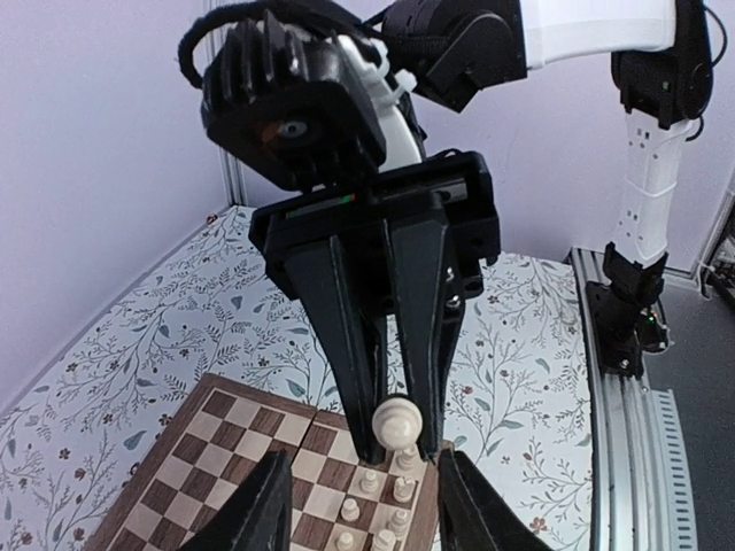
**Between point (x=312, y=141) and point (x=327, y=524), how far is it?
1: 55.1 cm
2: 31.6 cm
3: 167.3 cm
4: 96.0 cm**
2: 31.6 cm

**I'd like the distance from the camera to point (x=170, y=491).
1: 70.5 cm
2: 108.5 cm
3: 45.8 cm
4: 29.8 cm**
4: 29.8 cm

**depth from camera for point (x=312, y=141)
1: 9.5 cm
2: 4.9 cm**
1: 9.5 cm

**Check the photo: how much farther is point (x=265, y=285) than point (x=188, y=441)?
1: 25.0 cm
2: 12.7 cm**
1: 25.0 cm

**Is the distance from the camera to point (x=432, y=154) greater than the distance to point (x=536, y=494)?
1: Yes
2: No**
1: Yes

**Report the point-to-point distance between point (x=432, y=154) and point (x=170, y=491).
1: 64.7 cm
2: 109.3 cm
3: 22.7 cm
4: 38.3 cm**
1: 64.7 cm

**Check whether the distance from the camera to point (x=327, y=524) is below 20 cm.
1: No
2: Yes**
1: No

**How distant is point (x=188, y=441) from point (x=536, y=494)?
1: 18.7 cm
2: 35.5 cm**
2: 35.5 cm

